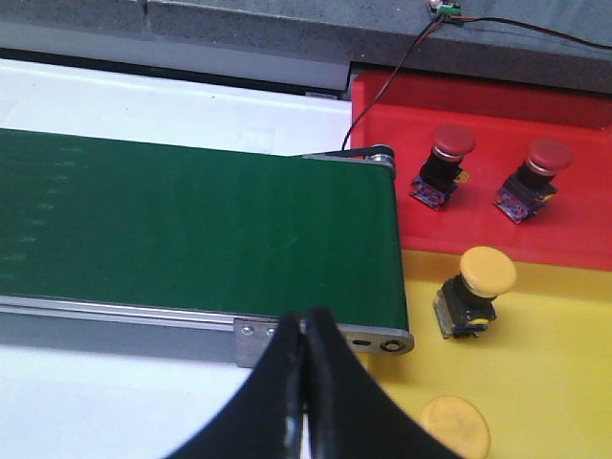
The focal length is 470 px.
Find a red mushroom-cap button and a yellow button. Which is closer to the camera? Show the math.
Red mushroom-cap button: pixel (453, 139), depth ≈ 40.8 cm
Yellow button: pixel (488, 270), depth ≈ 32.0 cm
Depths: 32.0 < 40.8
Answer: yellow button
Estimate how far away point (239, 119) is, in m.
0.526
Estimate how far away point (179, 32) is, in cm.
50.6
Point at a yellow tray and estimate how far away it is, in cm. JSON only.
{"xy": [536, 373], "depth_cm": 35.6}
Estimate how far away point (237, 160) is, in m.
0.379
